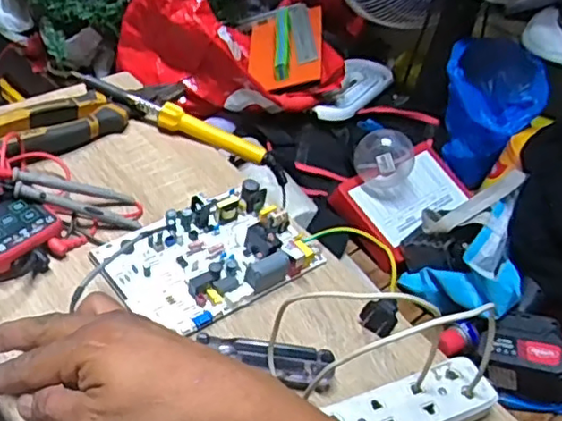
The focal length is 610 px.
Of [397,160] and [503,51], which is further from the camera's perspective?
[503,51]

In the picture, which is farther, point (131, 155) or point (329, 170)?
point (329, 170)

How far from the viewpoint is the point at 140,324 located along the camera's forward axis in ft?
1.130

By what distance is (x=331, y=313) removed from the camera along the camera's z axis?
1.674ft

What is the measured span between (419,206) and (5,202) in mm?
733

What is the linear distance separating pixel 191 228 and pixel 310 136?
25.54 inches

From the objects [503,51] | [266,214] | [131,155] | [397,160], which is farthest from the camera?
[503,51]

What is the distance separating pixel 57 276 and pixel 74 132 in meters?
0.174

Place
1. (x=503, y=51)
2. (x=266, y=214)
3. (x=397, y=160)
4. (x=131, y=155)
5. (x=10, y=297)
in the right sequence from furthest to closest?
1. (x=503, y=51)
2. (x=397, y=160)
3. (x=131, y=155)
4. (x=266, y=214)
5. (x=10, y=297)

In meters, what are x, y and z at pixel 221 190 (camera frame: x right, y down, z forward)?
(-0.059, -0.018, 0.593)

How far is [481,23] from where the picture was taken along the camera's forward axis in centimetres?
115.0

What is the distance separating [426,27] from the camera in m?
1.127

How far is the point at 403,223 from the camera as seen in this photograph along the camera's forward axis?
40.78 inches

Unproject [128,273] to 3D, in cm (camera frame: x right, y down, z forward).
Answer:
(-12.7, 5.2, 49.5)

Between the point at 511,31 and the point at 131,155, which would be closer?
the point at 131,155

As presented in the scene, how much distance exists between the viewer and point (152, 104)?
2.109 feet

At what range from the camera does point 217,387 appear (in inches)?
12.56

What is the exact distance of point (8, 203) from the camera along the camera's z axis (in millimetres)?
496

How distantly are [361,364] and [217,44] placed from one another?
705mm

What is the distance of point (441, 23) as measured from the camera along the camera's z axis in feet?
3.640

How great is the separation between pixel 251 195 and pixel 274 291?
0.102 meters

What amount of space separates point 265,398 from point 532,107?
908 mm

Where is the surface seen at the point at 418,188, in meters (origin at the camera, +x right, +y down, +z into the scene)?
(0.228, -0.035, 1.081)
